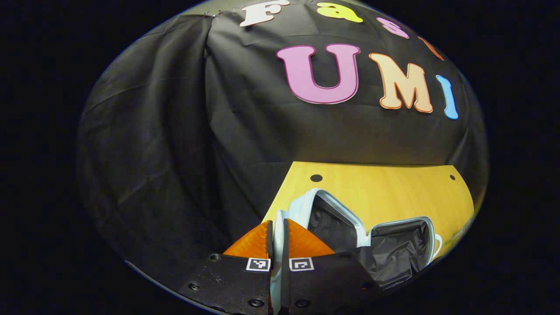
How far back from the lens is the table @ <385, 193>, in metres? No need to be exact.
Approx. 0.42 m.
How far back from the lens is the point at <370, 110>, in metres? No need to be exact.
Approx. 0.45 m.
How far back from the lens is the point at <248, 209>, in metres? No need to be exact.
Approx. 0.91 m.
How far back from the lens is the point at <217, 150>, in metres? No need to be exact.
Approx. 0.70 m.
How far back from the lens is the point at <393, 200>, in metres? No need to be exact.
Approx. 0.38 m.
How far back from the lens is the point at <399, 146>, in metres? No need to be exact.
Approx. 0.49 m.
